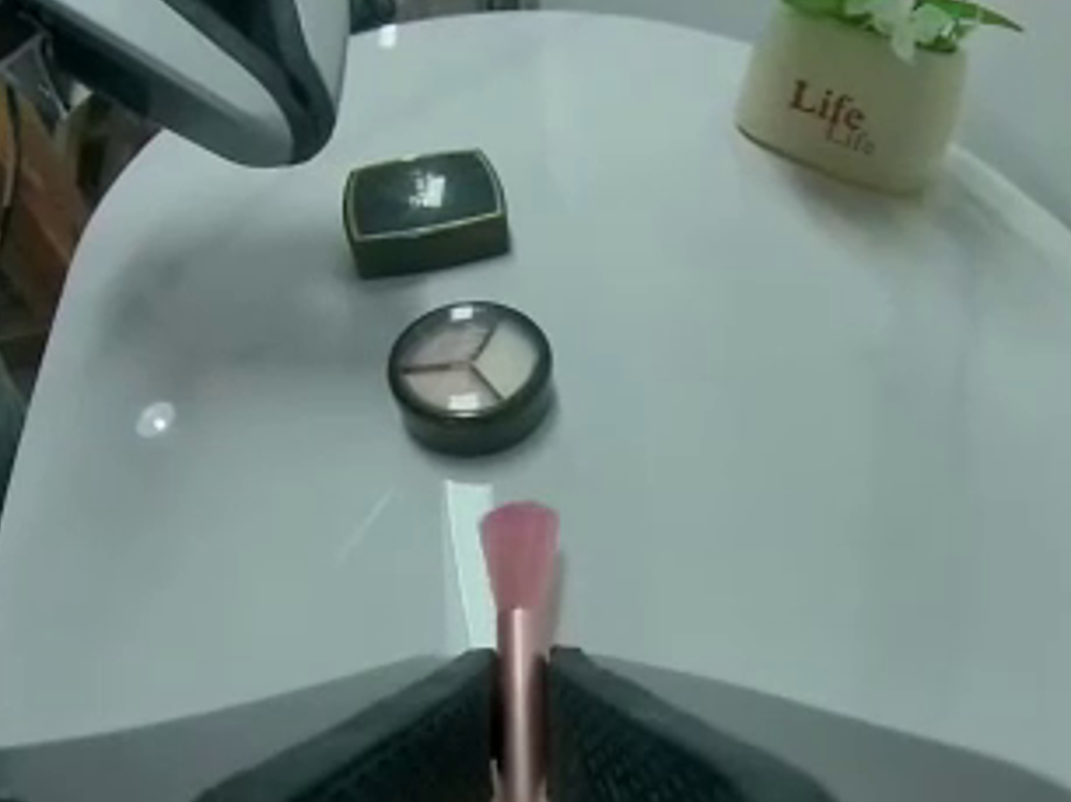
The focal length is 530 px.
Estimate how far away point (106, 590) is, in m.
0.125
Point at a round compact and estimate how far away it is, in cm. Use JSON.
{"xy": [474, 365], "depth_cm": 15.3}
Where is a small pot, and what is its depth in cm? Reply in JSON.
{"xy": [831, 99], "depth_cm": 22.7}
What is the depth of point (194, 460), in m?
0.153
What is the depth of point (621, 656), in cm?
11.8
